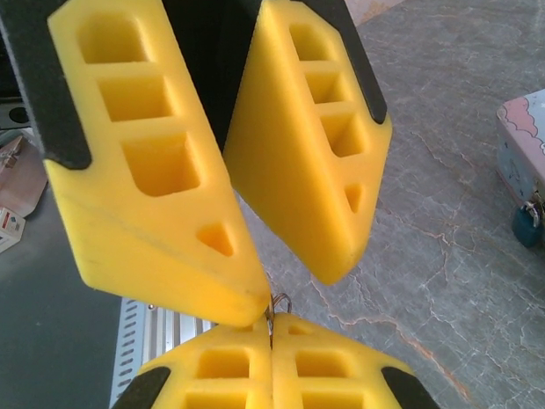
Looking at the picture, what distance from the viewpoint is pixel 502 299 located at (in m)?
0.271

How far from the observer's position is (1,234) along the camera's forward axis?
0.644 meters

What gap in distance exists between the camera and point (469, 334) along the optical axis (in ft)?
0.875

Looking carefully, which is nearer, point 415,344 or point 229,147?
point 229,147

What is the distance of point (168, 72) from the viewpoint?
0.061m

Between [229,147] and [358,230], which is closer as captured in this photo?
[358,230]

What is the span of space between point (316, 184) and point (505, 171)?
1.044 feet

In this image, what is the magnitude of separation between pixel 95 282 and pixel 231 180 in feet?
0.186

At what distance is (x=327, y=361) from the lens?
0.072 metres

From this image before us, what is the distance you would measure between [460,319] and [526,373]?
0.052 metres

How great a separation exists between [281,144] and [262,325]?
0.043 meters

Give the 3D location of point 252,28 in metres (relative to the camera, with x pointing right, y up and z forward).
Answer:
(-0.005, 0.042, 0.081)

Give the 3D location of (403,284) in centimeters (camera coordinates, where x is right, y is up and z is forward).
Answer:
(11.8, -7.3, 31.1)

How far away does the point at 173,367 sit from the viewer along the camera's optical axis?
0.065 m

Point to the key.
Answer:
[278, 302]

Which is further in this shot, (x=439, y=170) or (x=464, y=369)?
(x=439, y=170)

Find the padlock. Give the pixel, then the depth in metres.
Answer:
(524, 228), 0.276 metres

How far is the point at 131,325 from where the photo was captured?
0.418 m

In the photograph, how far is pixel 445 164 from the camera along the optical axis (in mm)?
366
